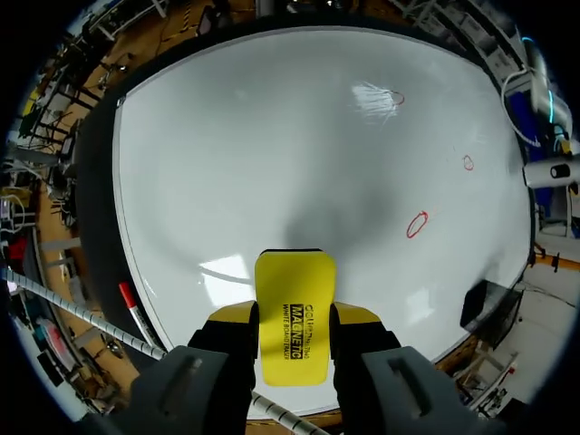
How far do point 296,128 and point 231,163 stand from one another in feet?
0.245

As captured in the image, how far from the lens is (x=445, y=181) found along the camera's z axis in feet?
0.618

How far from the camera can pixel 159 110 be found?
169mm

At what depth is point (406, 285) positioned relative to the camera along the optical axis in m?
0.191

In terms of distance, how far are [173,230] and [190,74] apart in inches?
8.09

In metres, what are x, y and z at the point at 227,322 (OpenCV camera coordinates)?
(-0.032, 0.047, 0.076)

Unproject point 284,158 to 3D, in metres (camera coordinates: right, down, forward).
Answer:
(-0.010, -0.062, 0.179)

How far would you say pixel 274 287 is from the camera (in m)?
0.100

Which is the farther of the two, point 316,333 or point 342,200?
point 342,200

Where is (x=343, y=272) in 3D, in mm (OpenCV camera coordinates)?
(50, 52, 186)

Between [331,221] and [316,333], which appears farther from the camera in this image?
[331,221]

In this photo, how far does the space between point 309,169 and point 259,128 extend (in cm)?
6.7

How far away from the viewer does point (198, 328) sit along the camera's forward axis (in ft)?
0.595

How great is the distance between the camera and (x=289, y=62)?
0.174 metres

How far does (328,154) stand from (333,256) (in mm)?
102

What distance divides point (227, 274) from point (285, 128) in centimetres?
15.9

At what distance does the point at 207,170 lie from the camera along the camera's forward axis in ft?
0.576

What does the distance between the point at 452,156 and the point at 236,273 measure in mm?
315

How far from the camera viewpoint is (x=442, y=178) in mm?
188

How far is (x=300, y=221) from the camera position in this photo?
0.182 metres

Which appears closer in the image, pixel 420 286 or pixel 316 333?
pixel 316 333
